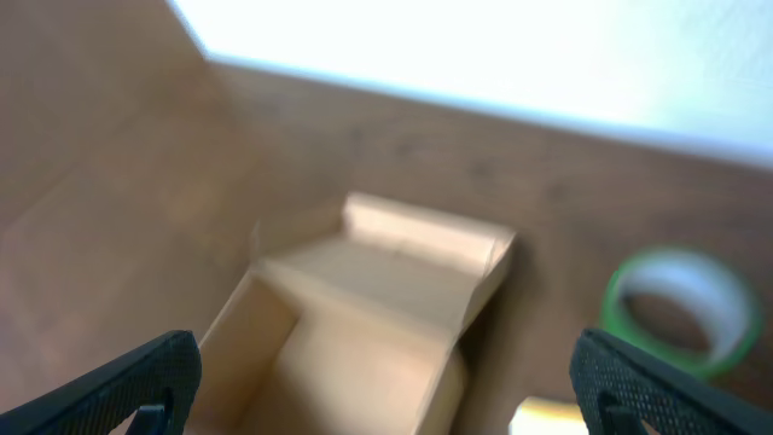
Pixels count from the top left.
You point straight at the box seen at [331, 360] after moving 5.2 centimeters left and 22.0 centimeters down.
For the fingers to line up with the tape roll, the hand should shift 22.8 centimeters right.
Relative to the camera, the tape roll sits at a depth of 30.8 centimeters.
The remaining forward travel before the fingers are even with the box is 22.1 centimeters.
